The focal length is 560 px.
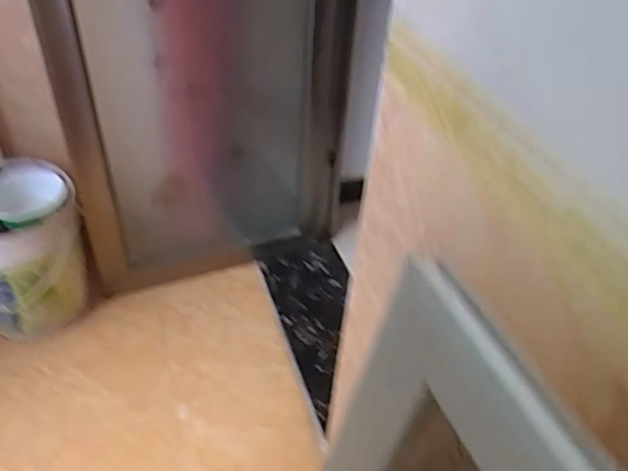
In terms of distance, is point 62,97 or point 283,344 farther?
point 283,344

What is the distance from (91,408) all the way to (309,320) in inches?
22.08

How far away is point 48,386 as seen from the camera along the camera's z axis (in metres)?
1.28

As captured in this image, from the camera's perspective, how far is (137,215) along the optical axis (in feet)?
4.48

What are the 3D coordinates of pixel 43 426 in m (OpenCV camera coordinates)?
(-0.590, 0.417, 1.215)

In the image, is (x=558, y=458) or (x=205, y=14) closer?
(x=558, y=458)

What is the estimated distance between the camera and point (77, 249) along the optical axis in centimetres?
136.2

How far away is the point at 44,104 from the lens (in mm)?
1310

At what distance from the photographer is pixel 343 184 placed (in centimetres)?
181.9

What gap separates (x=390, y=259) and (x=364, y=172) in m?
0.98

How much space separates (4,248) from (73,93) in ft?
1.21

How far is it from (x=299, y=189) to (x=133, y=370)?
0.71 m

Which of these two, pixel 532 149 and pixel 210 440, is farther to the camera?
pixel 210 440

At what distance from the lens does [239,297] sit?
1.52m

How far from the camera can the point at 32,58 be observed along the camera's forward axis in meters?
1.25

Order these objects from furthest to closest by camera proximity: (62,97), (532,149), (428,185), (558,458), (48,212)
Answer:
(48,212) > (62,97) > (428,185) > (532,149) > (558,458)

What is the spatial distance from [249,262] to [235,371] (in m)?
0.35

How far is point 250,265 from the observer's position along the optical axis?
62.57 inches

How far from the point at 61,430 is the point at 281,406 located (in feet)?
1.58

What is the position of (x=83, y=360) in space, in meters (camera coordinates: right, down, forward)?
(-0.553, 0.299, 1.335)

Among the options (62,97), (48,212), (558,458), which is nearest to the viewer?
(558,458)

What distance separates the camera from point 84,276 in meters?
1.41

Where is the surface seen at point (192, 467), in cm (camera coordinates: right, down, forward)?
(-25.1, 47.9, 115.4)
